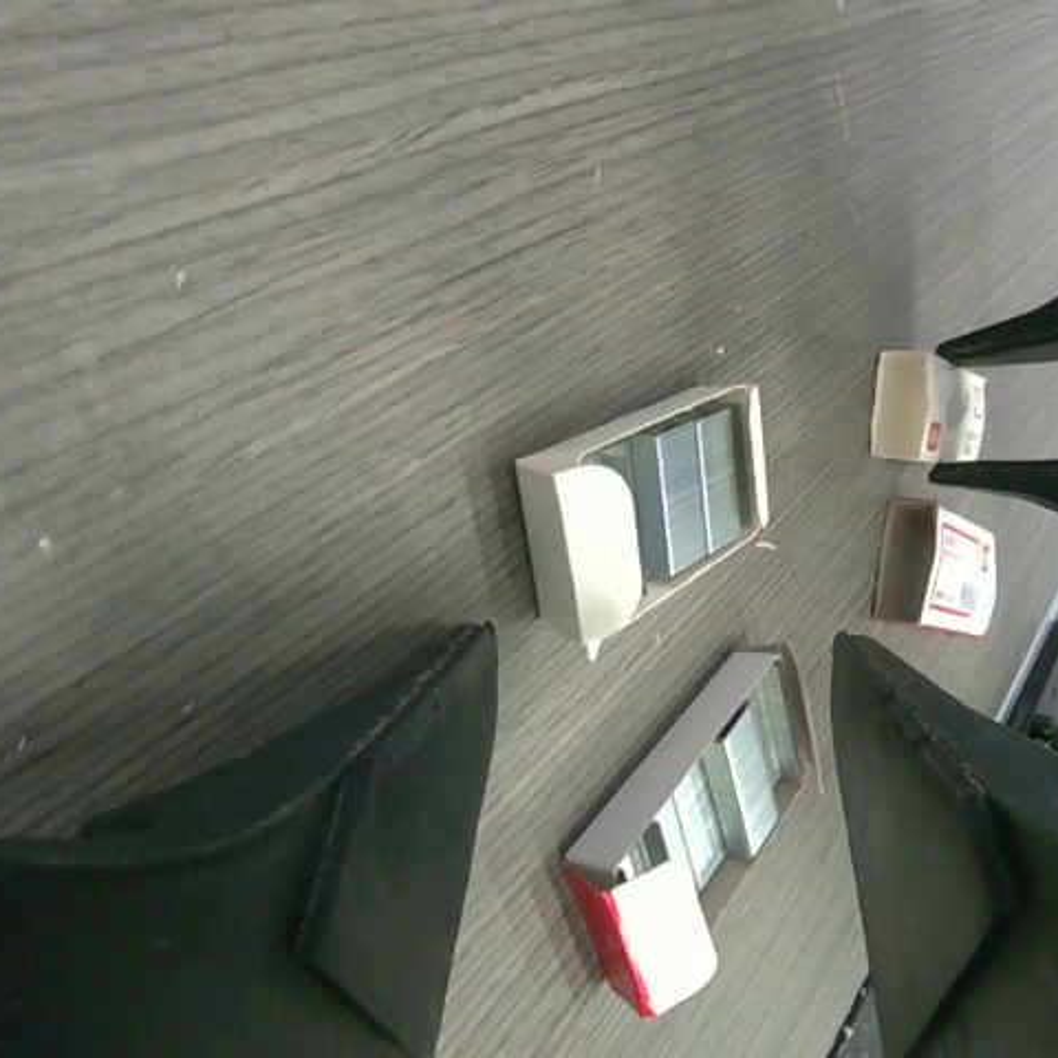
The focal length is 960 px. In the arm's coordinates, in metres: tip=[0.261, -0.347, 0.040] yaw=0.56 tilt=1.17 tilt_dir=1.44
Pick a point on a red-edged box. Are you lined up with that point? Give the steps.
Red-edged box: pixel (664, 849)
Spot straight below the gripper: (598, 641)
Gap right in the picture ≈ 0.022 m
Gap up in the picture ≈ -0.044 m
Picture right, in the arm's axes = (cos(yaw), sin(yaw)) = (cos(0.56), sin(0.56)) = (0.847, 0.531)
Picture up, in the arm's axes = (-sin(yaw), cos(yaw)) = (-0.531, 0.847)
Move = gap right · picture right + gap up · picture up = 0.022 · (0.847, 0.531) + (-0.044) · (-0.531, 0.847) = (0.042, -0.026) m
Target = tip + move = (0.261, -0.347) + (0.042, -0.026) = (0.303, -0.373) m
Length of the move = √(0.042² + (-0.026)²) = 0.049 m
Lined up (within 0.02 m)? 0.049 ≥ 0.02, so no
